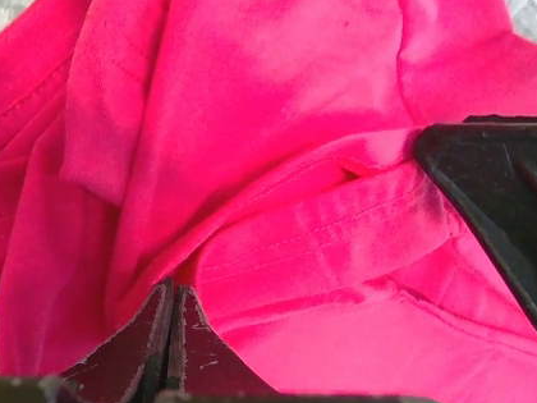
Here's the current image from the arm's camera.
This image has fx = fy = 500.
Prompt: How far across, left or right, is the cloth at 211,133 from the jaws? Use centimetres.
Response: 1 to the right

Prompt: Would moving the gripper 2.4 cm in its pointing direction leave it still before the cloth at 211,133?
Response: Yes

